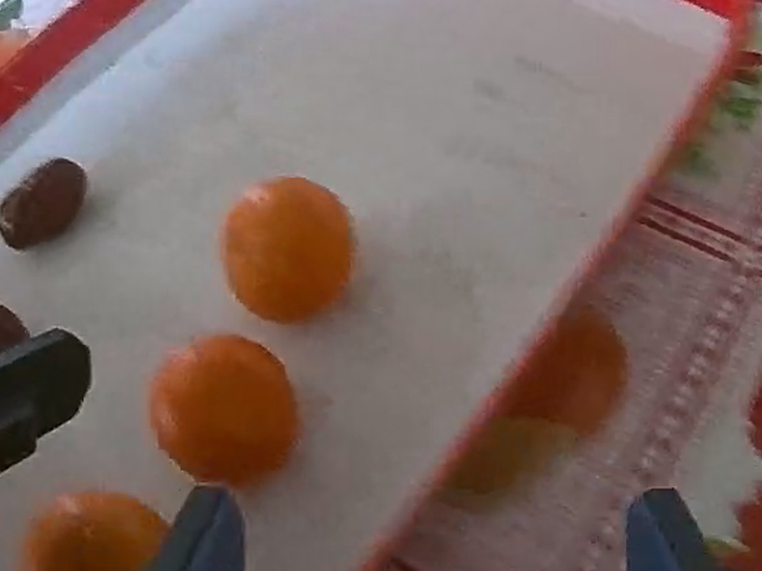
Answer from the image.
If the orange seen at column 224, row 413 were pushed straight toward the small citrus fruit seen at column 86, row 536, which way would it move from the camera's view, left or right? left
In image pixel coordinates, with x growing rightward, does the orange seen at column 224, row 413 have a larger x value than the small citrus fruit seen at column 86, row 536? yes
